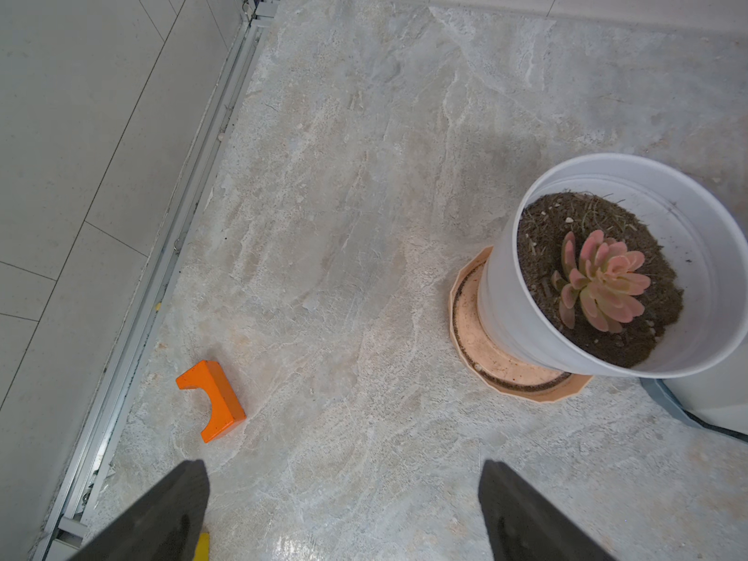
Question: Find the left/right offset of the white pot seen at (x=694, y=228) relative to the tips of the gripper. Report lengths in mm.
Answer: Right: 221 millimetres

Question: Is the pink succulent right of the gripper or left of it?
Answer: Right

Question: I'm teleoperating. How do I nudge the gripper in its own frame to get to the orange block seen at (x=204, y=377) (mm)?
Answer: Left: 120 millimetres; down: 93 millimetres; forward: 149 millimetres

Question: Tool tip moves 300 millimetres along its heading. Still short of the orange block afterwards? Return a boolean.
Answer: False

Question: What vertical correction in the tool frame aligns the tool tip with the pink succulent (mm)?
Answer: Up: 5 millimetres

